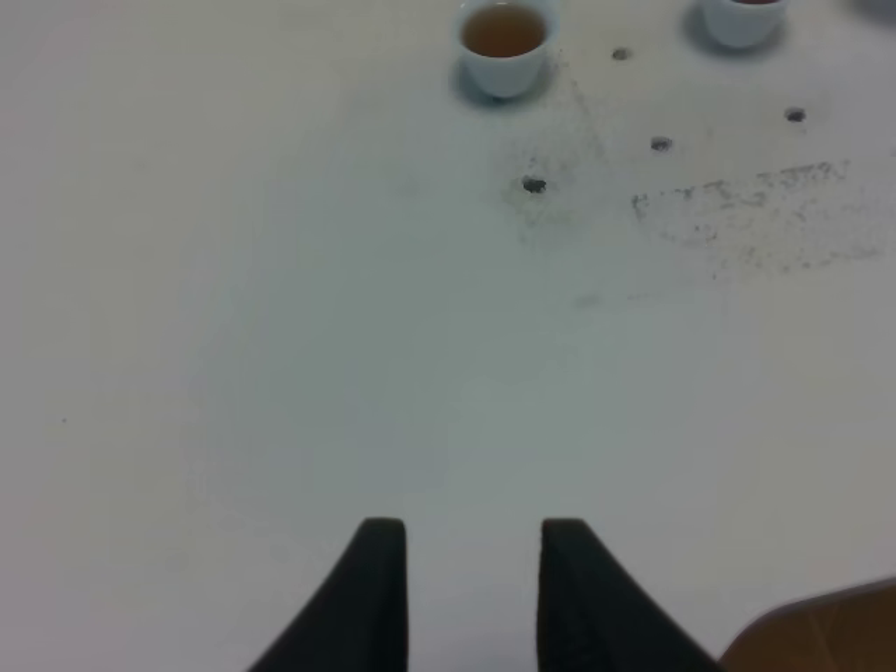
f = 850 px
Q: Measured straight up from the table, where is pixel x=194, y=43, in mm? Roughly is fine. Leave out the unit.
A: 0
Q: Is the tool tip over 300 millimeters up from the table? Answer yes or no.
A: no
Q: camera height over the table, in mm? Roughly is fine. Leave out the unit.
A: 297
